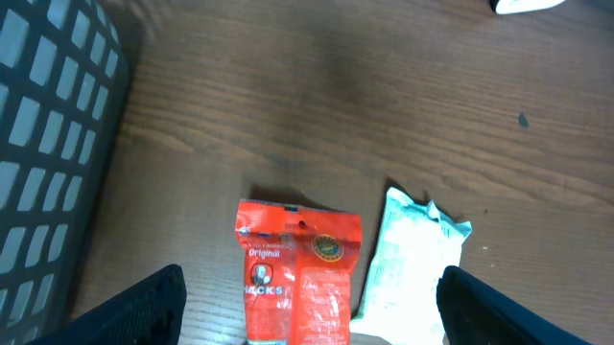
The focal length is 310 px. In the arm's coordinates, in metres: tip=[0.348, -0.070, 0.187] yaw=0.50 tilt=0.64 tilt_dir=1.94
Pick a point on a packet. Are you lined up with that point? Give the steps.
Packet: at (299, 241)
Where the gripper would land if lowered vertically: (288, 249)
Offset right in the picture: about 0.011 m
Offset up in the picture: about 0.007 m
Picture right, in the arm's axes = (cos(yaw), sin(yaw)) = (cos(0.50), sin(0.50)) = (0.878, 0.479)
Picture up, in the arm's axes = (-sin(yaw), cos(yaw)) = (-0.479, 0.878)
Move = offset right * picture right + offset up * picture up = 0.011 * (0.878, 0.479) + 0.007 * (-0.479, 0.878) = (0.006, 0.011) m
Goal = tip + move = (0.348, -0.070) + (0.006, 0.011) = (0.354, -0.059) m
Length of the move = sqrt(0.006^2 + 0.011^2) = 0.013 m
Lined up (within 0.02 m)? 0.013 < 0.02, so yes
